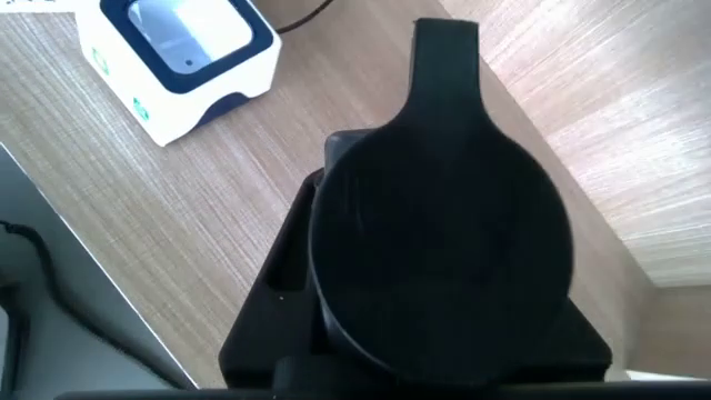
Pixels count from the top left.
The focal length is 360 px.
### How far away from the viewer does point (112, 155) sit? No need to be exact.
Roughly 27 centimeters from the viewpoint.

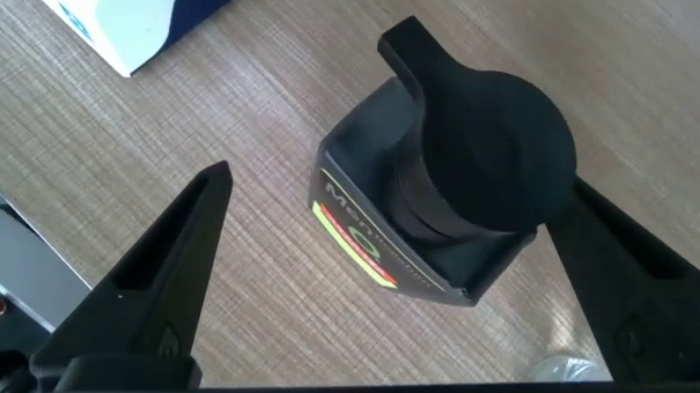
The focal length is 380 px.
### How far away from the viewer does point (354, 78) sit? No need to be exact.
Roughly 21 centimeters from the viewpoint.

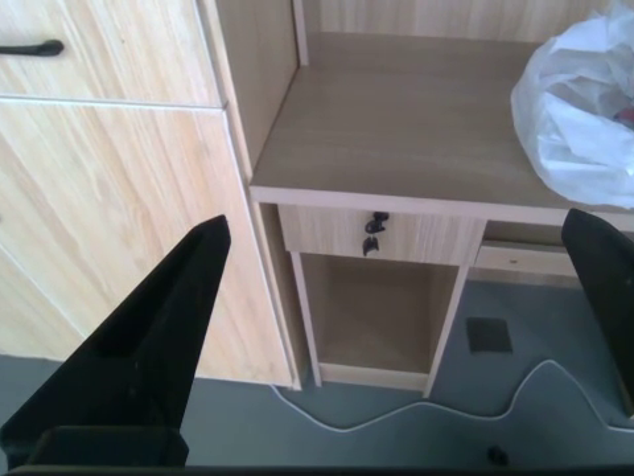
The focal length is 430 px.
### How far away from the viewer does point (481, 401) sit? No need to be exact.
Roughly 93 centimeters from the viewpoint.

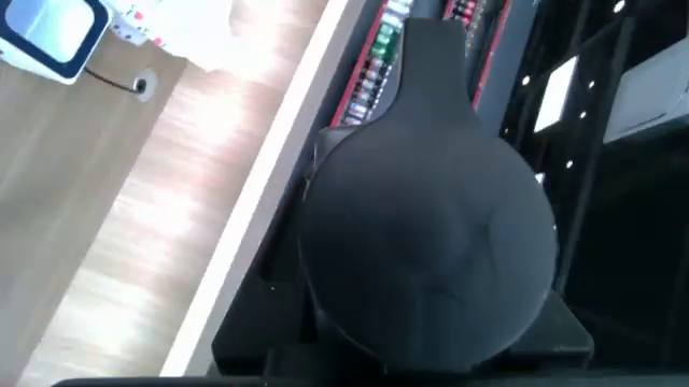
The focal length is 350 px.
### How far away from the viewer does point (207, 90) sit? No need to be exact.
Roughly 55 centimeters from the viewpoint.

